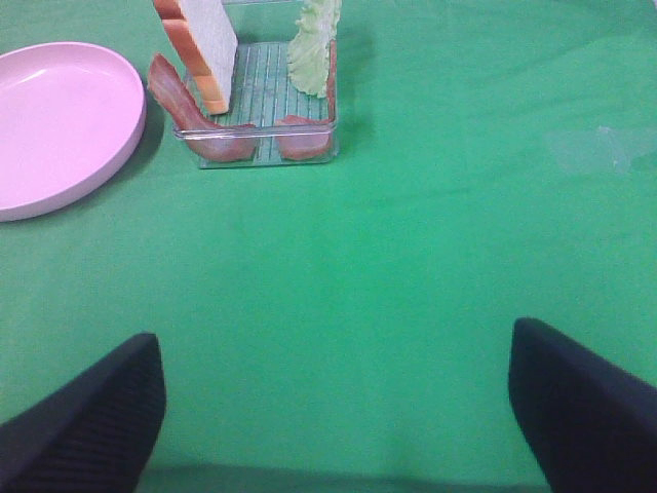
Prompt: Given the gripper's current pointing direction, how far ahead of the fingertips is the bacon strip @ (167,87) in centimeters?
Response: 30.7 cm

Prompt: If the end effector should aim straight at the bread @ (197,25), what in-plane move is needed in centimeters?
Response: 9.8 cm left; 7.6 cm up

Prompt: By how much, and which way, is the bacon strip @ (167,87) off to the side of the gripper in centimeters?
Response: 11.6 cm left

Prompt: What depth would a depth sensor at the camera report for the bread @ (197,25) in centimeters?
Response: 41.8 cm

